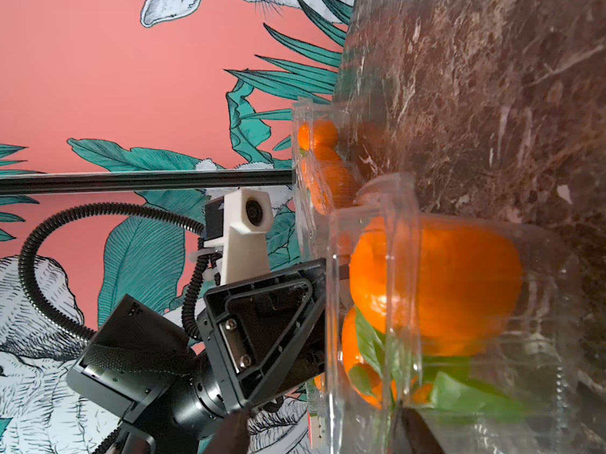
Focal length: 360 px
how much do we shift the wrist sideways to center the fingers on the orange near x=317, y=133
left 0.4 centimetres

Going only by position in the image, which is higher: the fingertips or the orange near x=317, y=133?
the orange near x=317, y=133

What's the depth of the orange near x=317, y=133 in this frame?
51.1 centimetres

